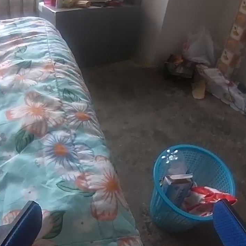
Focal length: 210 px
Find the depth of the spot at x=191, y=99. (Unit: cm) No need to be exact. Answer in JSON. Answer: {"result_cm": 122}
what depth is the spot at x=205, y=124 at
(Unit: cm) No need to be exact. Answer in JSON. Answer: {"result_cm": 107}
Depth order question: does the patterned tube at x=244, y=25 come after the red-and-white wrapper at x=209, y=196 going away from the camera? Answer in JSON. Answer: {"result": true}
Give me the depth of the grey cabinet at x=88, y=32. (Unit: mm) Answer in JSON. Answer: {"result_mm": 1136}
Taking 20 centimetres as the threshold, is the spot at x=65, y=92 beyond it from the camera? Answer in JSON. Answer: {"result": true}
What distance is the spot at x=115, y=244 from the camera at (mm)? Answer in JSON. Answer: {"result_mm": 178}
